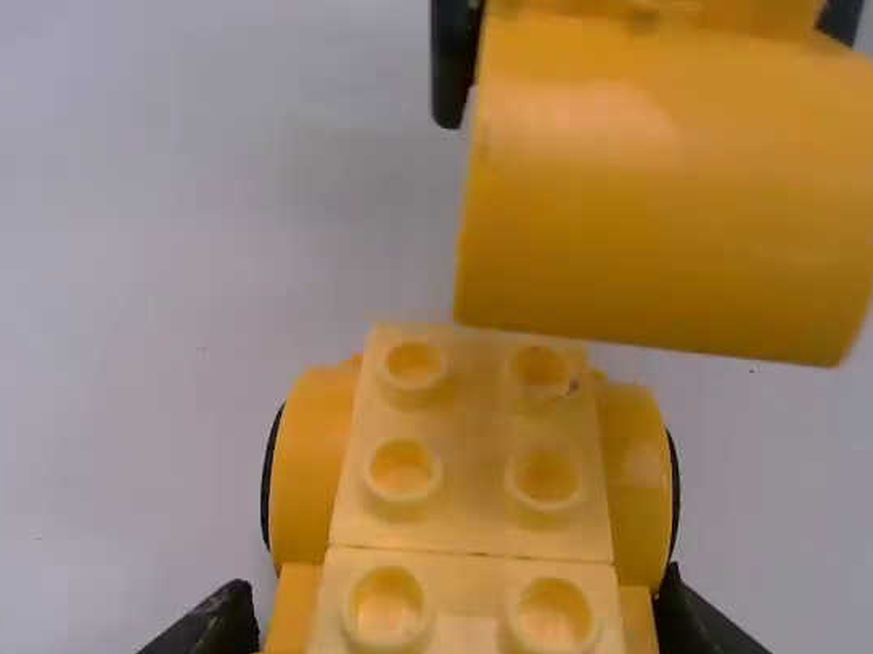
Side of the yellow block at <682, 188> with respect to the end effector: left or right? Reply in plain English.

In this image, the yellow block at <682, 188> sits on the gripper's right.

